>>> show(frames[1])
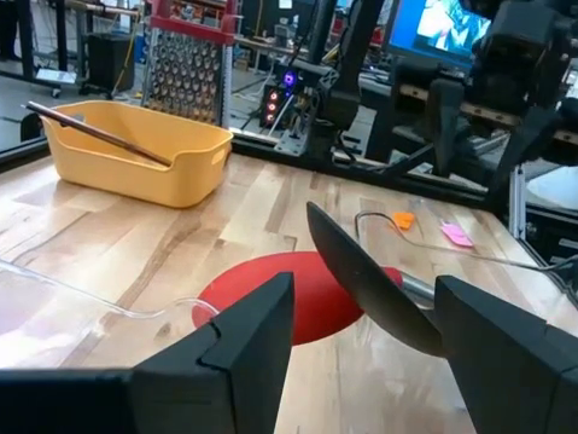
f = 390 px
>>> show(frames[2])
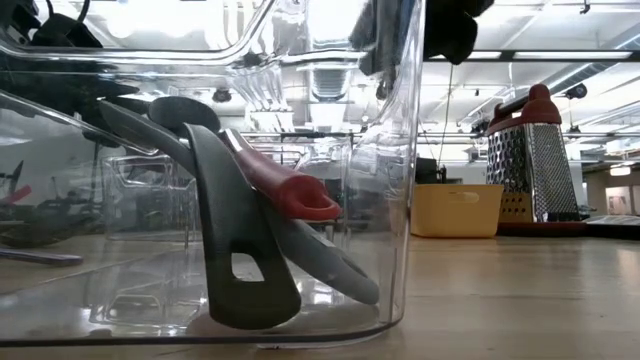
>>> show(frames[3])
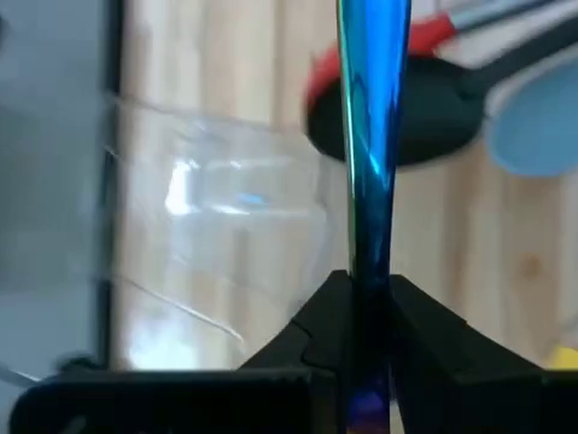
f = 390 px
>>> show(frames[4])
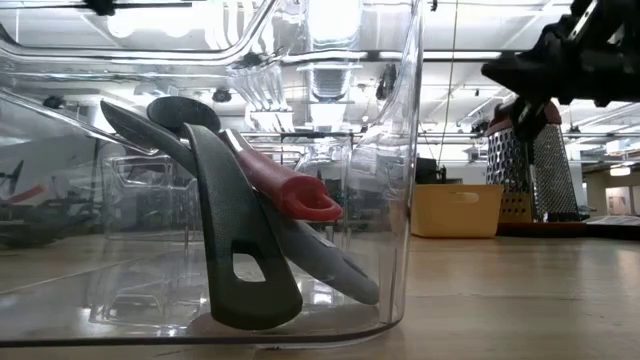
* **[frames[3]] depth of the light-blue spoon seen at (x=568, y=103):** 7.5 inches.
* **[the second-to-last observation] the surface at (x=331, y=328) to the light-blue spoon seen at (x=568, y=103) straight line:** 7.9 inches.
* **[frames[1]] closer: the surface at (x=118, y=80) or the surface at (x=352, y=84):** The surface at (x=352, y=84).
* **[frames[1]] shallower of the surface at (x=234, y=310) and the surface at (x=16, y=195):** The surface at (x=234, y=310).
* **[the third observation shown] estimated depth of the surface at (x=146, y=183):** 19.8 inches.
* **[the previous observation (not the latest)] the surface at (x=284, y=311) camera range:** 15.7 inches.
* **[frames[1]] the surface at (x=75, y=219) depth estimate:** 17.8 inches.
